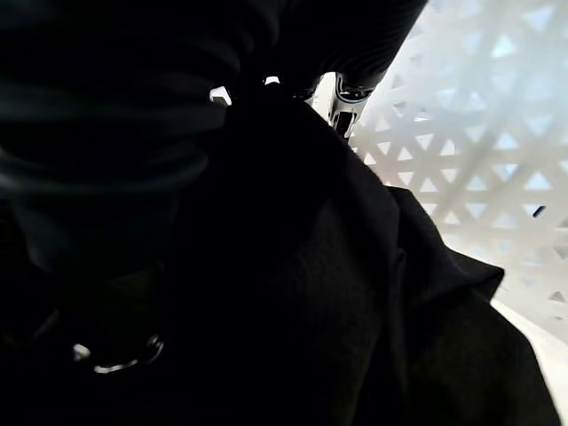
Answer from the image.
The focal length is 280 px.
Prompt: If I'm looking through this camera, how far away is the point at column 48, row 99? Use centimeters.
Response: Estimated at 5.3 centimeters.

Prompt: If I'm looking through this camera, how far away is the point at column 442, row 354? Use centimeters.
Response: Estimated at 8.4 centimeters.

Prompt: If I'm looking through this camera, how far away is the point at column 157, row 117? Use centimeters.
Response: Estimated at 5.3 centimeters.

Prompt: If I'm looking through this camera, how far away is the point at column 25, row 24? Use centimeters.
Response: Estimated at 2.7 centimeters.

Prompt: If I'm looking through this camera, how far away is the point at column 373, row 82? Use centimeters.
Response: Estimated at 9.0 centimeters.

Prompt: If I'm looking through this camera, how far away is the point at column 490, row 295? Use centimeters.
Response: Estimated at 11.8 centimeters.

